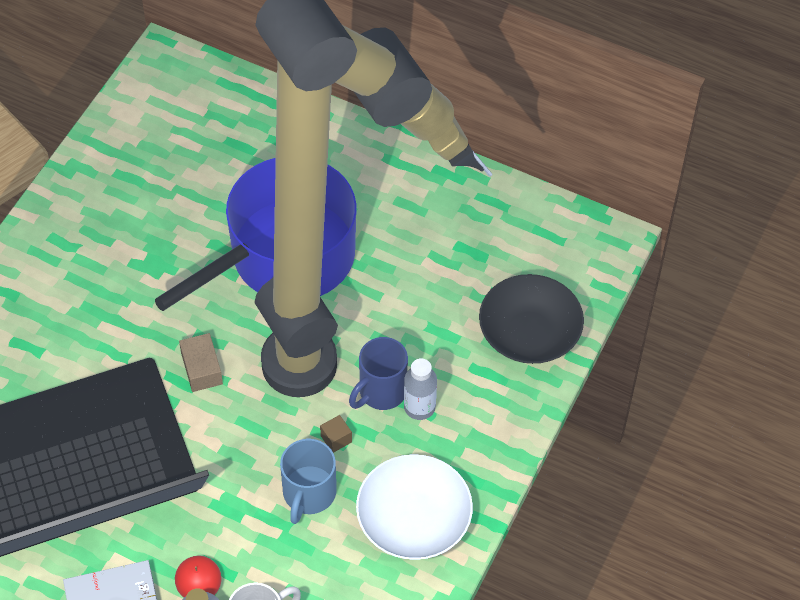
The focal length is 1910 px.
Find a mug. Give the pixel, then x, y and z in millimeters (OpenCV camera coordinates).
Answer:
(381, 374), at (-28, 113, 2901)

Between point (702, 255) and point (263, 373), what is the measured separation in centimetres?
131.6

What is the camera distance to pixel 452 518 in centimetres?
276.7

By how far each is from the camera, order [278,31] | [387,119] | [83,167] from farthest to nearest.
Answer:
[83,167] > [387,119] > [278,31]

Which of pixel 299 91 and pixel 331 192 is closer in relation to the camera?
pixel 299 91

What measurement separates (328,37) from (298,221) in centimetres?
37.1

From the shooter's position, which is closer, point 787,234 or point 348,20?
point 348,20

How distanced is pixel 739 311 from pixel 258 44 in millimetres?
1208

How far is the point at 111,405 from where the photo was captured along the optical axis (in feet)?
9.378

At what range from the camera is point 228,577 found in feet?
8.938

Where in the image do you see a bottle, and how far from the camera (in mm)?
(420, 390), 2793 mm

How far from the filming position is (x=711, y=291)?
385.1 centimetres

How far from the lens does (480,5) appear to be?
9.283ft

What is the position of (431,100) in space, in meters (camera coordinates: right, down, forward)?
(0.042, -0.263, 2.518)

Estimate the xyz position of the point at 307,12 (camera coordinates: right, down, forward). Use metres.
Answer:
(-0.109, -0.340, 2.256)

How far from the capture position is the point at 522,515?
3.580 m

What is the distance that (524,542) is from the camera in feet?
11.648

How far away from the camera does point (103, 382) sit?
2879 mm

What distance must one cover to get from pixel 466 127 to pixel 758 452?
3.255ft
